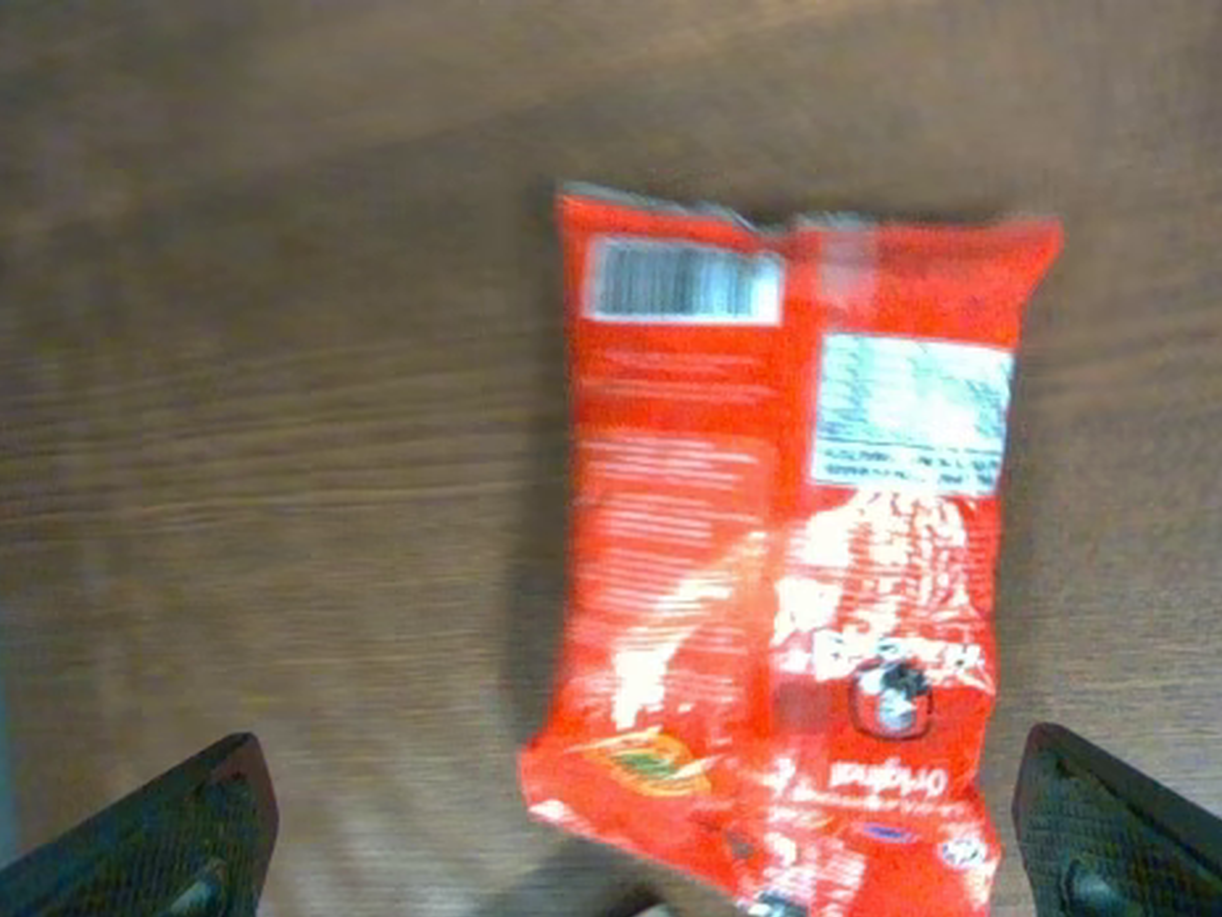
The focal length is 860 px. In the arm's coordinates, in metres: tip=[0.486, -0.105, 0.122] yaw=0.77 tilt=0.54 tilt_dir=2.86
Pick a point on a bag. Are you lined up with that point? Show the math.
Bag: at (757, 749)
Where the gripper would land: (764, 638)
Gap right in the image: about -0.002 m
Gap up in the image: about -0.023 m
Image right, in the arm's axes = (cos(yaw), sin(yaw)) = (cos(0.77), sin(0.77)) = (0.718, 0.696)
Image up, in the arm's axes = (-sin(yaw), cos(yaw)) = (-0.696, 0.718)
Move = gap right * image right + gap up * image up = -0.002 * (0.718, 0.696) + (-0.023) * (-0.696, 0.718) = (0.015, -0.018) m
Target = tip + move = (0.486, -0.105) + (0.015, -0.018) = (0.501, -0.123) m
Length of the move = sqrt(0.015^2 + (-0.018)^2) = 0.023 m
Lined up (within 0.02 m)? 0.023 >= 0.02, so no
